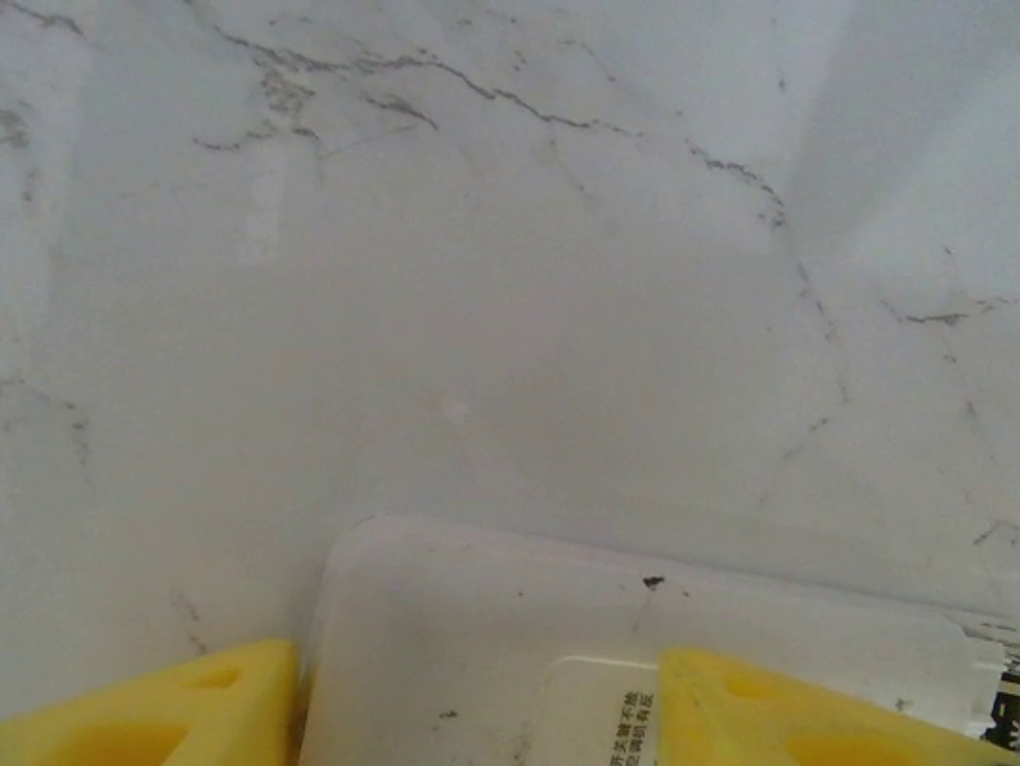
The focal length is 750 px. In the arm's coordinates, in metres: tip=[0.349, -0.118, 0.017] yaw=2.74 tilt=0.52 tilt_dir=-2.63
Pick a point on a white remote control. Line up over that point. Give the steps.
White remote control: pixel (497, 590)
Where the gripper would land: (482, 683)
Offset right in the image ~ -0.001 m
Offset up in the image ~ 0.015 m
Image right, in the arm's axes = (cos(yaw), sin(yaw)) = (cos(2.74), sin(2.74)) = (-0.920, 0.391)
Image up, in the arm's axes = (-sin(yaw), cos(yaw)) = (-0.391, -0.920)
Move = offset right * image right + offset up * image up = -0.001 * (-0.920, 0.391) + 0.015 * (-0.391, -0.920) = (-0.005, -0.014) m
Target = tip + move = (0.349, -0.118) + (-0.005, -0.014) = (0.344, -0.132) m
Length of the move = sqrt((-0.005)**2 + (-0.014)**2) = 0.015 m
Lined up already (within 0.02 m)? 0.015 < 0.02, so yes
